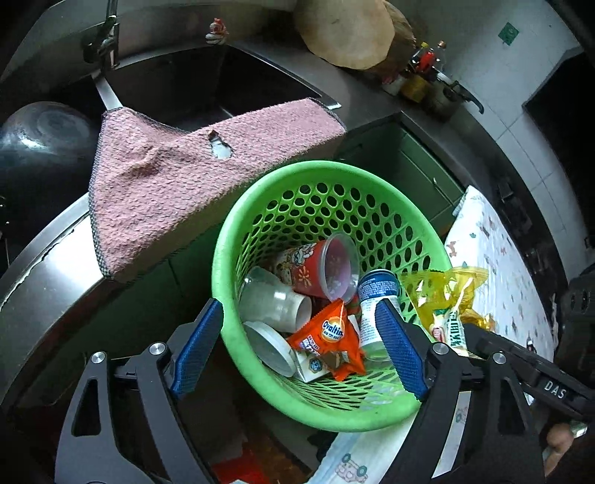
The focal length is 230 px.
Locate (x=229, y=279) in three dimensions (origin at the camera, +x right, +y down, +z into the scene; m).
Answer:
(-0.047, 0.026, 0.147)

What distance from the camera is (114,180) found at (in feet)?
0.533

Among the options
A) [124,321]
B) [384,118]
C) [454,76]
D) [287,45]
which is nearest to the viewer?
[124,321]

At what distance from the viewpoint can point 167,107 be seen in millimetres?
425

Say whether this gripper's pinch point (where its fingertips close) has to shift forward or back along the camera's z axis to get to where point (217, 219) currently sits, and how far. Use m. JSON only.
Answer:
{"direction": "forward", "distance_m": 0.092}

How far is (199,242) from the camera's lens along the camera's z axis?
0.823ft

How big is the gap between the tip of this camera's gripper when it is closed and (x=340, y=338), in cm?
13.4

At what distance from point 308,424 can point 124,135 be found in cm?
33.3

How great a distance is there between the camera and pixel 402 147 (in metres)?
0.626

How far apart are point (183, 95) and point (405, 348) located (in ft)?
2.092

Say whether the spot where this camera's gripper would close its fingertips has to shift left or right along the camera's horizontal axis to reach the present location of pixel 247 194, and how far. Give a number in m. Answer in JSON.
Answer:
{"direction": "left", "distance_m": 0.043}

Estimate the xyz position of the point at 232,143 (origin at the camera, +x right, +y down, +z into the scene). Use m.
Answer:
(-0.077, -0.112, 0.240)

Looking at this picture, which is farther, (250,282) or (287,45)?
(287,45)

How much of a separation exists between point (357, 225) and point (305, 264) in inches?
3.95

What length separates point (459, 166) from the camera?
541mm

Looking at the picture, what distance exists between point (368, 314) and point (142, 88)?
1.989ft

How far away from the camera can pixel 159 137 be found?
20.9 cm

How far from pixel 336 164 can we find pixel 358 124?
202mm

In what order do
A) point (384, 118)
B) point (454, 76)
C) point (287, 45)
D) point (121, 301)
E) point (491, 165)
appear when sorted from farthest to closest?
point (491, 165), point (454, 76), point (287, 45), point (384, 118), point (121, 301)

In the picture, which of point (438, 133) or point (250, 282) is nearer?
point (250, 282)

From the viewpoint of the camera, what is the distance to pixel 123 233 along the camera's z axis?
15.1cm

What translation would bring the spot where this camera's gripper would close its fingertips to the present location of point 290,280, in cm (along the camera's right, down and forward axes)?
(-1.2, 1.6, 16.2)

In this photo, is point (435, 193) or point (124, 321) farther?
point (435, 193)

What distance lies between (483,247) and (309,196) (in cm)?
36.2

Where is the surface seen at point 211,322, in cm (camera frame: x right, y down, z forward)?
(-4.2, 3.9, 10.0)

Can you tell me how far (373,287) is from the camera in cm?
26.9

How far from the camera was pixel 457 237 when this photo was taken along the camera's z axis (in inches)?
15.03
